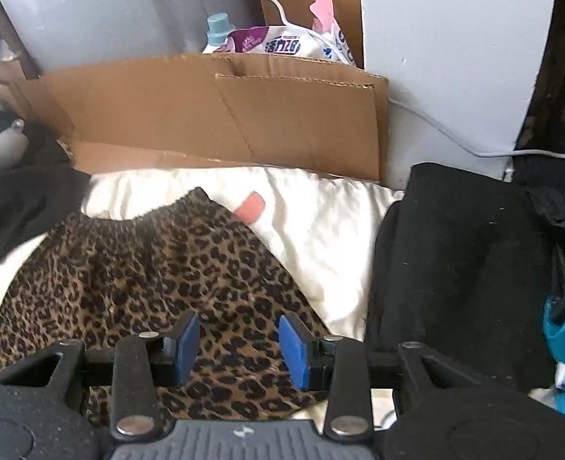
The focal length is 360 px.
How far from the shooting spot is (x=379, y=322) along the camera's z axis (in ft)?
1.47

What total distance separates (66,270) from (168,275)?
0.20m

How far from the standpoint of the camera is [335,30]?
0.56 metres

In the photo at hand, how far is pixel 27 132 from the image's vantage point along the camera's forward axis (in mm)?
753

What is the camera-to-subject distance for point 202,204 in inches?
22.52

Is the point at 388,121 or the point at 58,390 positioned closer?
the point at 58,390

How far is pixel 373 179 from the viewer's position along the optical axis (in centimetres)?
58.3

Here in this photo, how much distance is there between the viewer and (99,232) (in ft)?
1.88

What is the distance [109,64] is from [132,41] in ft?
0.20

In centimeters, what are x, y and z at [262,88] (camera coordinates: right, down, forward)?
(-2.5, -20.0, 48.8)

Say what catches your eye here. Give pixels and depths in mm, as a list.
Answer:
- cardboard (215, 112): 587 mm
- pink tag (252, 208): 579 mm
- white bedding (313, 225): 541 mm
- skirt (152, 279): 525 mm

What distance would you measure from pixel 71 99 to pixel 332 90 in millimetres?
583

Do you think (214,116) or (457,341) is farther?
(214,116)

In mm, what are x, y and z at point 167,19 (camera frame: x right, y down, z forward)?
(-195, -373, 540)

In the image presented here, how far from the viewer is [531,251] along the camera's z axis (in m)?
0.42

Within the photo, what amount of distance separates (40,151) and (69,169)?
194mm

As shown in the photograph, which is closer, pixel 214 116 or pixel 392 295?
pixel 392 295

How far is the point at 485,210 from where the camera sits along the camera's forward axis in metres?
0.46
